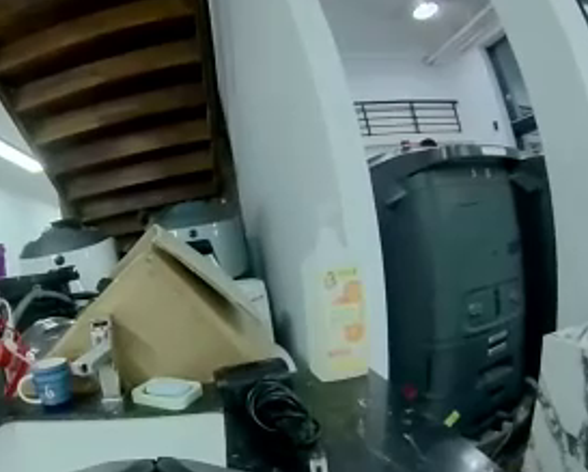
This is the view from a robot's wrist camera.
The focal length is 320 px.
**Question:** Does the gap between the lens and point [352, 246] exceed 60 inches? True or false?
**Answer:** false

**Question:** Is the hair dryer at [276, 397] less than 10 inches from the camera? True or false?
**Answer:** false

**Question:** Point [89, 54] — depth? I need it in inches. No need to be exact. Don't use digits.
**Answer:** sixty inches

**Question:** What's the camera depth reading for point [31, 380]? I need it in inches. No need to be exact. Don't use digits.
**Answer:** seventeen inches

